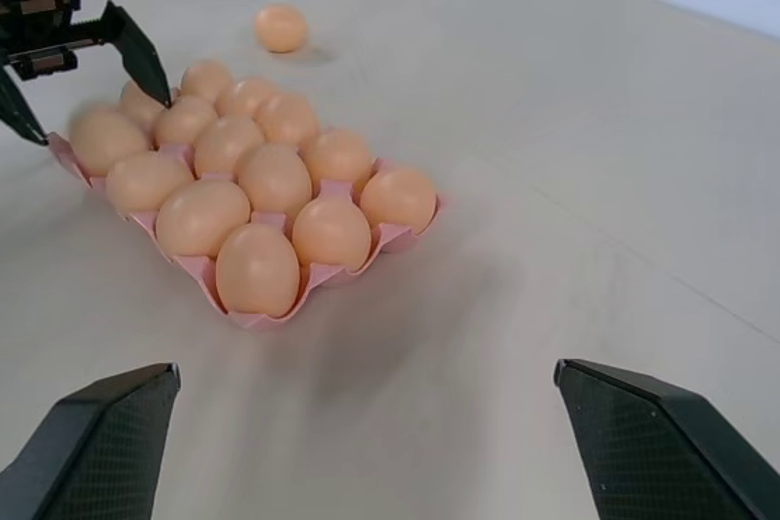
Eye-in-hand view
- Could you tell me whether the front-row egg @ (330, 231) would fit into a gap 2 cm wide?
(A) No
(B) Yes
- A
